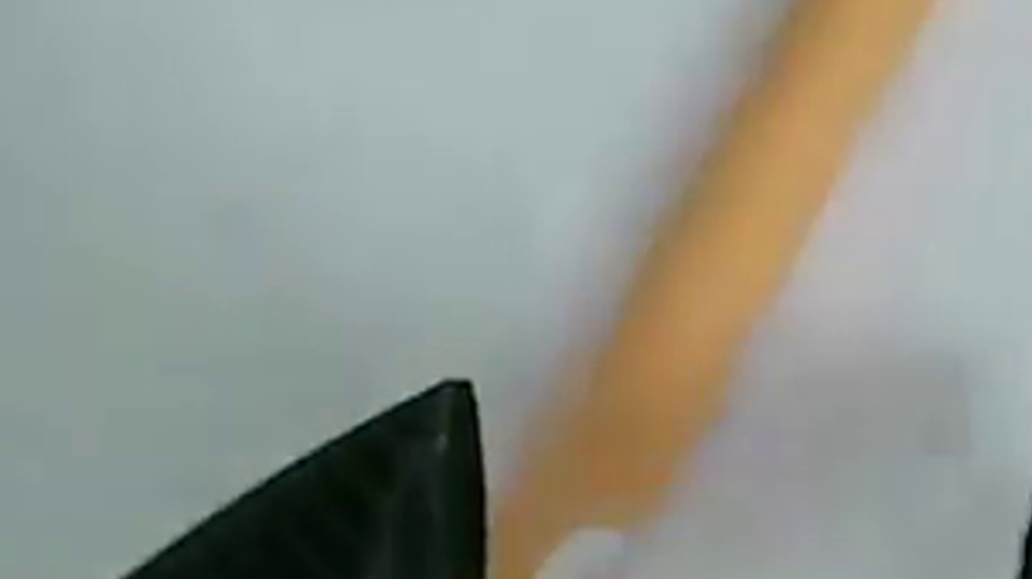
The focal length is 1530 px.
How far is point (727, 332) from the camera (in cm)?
15.3
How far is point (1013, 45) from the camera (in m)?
0.151
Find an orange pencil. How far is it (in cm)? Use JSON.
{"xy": [621, 430], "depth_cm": 15.3}
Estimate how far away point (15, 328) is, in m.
0.171
